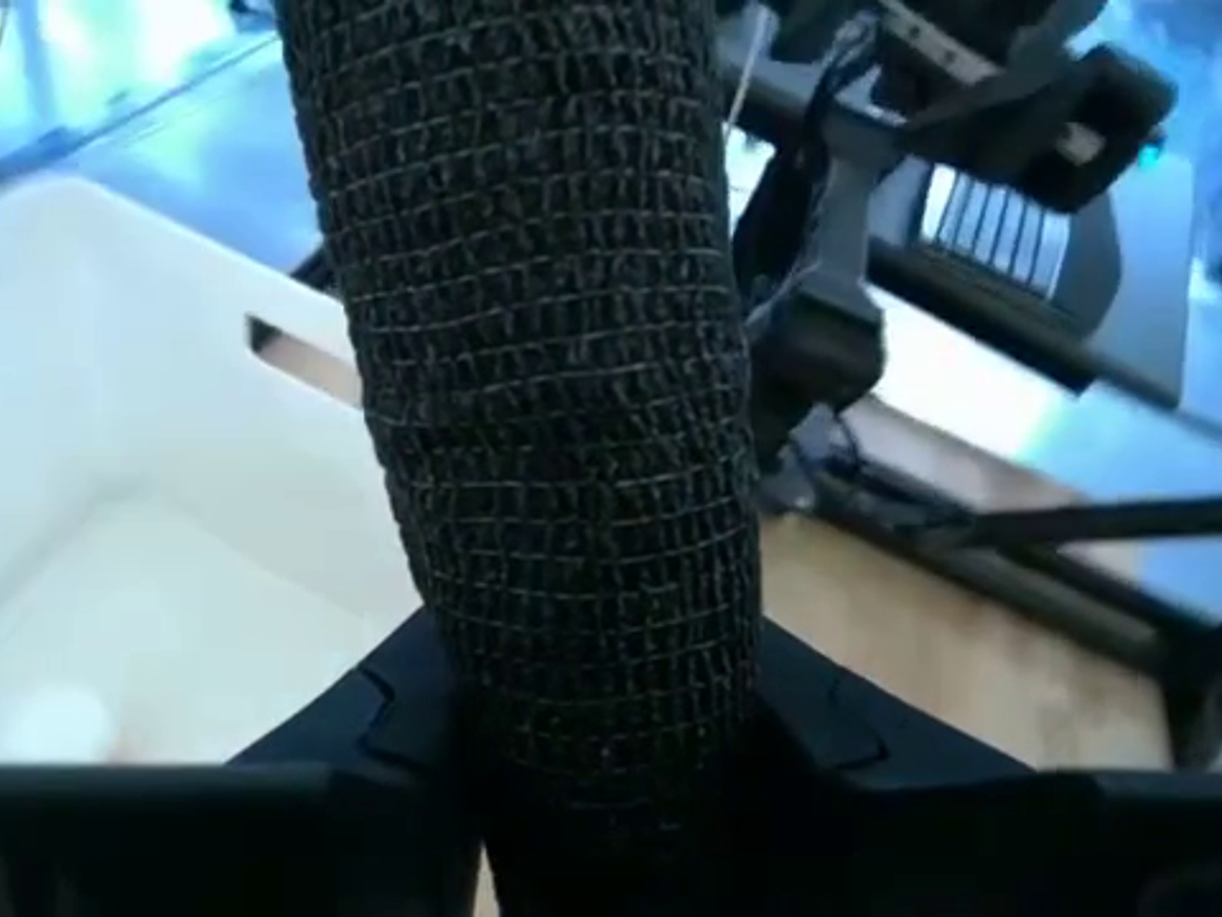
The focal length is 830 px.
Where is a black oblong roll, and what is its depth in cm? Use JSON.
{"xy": [512, 126], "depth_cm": 6.5}
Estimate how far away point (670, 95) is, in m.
0.067
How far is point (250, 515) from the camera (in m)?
0.473
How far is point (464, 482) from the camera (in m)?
0.070
